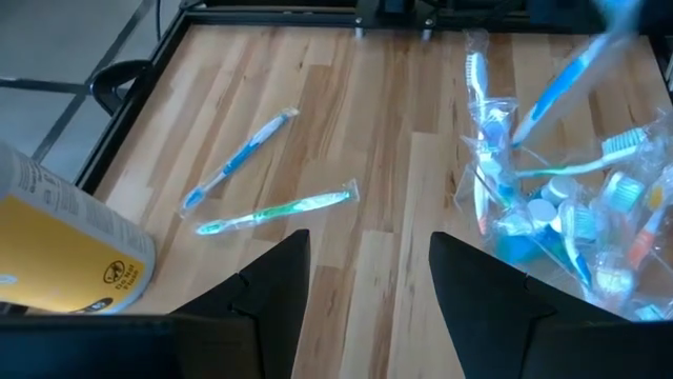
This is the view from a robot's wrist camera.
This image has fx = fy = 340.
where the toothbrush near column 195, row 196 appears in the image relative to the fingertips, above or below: above
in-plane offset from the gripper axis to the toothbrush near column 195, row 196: 0.193 metres to the left and 0.096 metres down
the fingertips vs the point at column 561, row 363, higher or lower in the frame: higher
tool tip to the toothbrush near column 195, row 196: 0.372 metres
